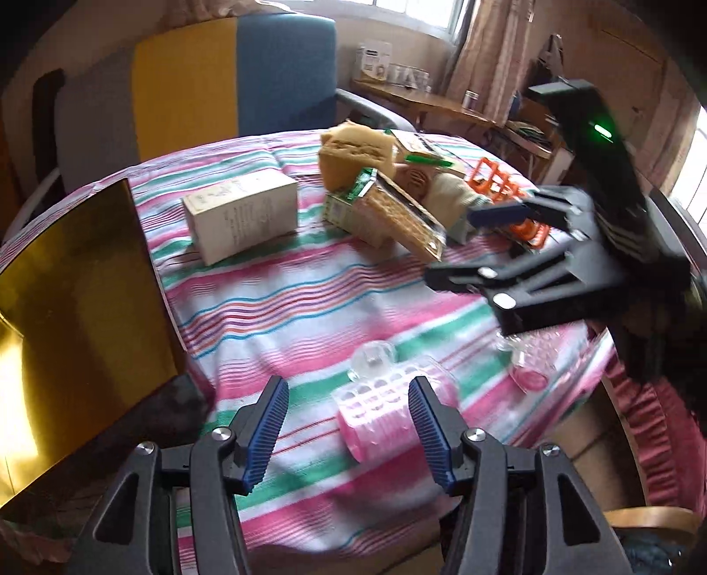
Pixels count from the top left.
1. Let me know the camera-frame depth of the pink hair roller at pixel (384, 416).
0.127 meters
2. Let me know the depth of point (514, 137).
1.161 meters
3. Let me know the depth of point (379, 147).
0.235 meters
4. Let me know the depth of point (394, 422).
0.127 meters
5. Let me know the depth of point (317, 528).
0.111 meters
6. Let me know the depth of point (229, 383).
0.150 meters
